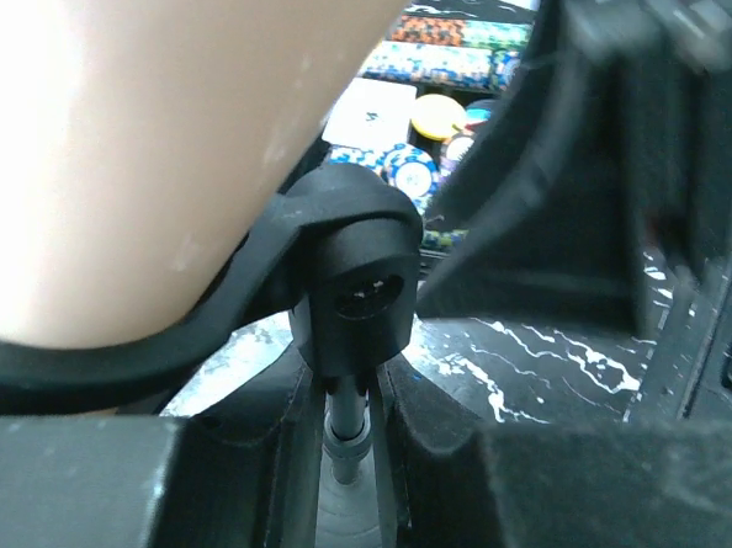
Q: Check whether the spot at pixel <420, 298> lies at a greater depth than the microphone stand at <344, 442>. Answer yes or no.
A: Yes
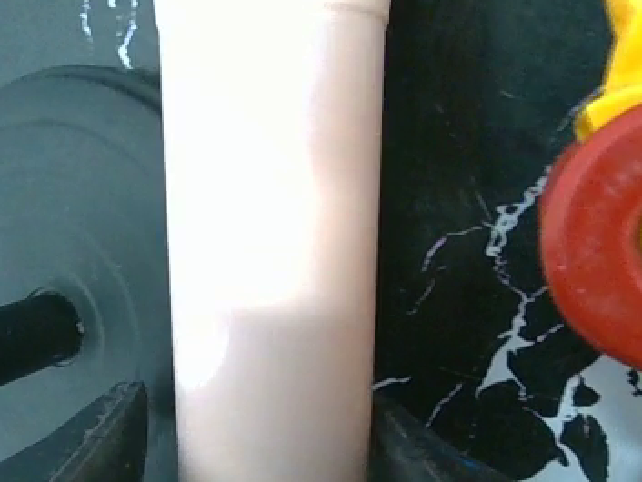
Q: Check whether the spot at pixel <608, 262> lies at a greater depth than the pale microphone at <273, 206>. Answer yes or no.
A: No
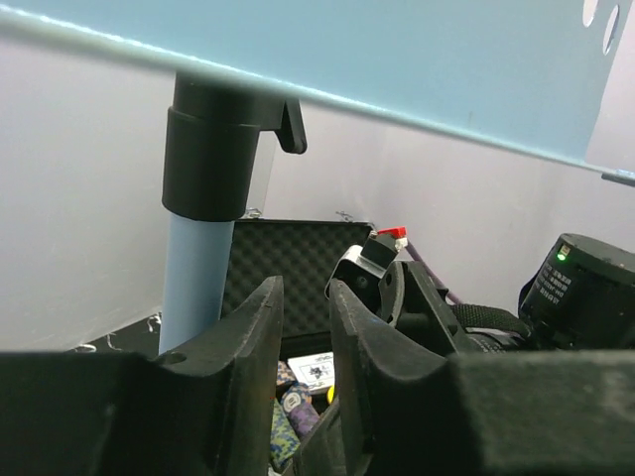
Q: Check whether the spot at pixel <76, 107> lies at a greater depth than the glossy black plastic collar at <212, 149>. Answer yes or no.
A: Yes
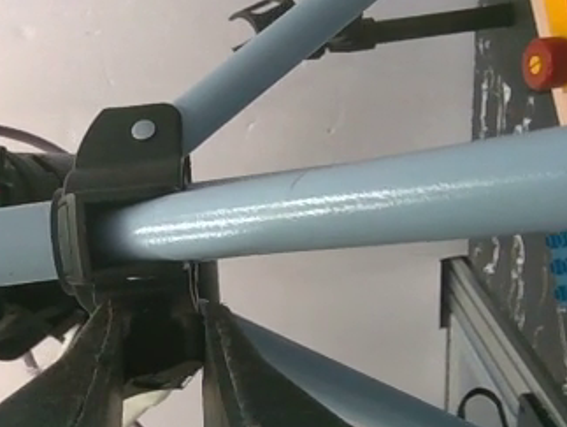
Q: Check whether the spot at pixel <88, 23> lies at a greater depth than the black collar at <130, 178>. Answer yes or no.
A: Yes
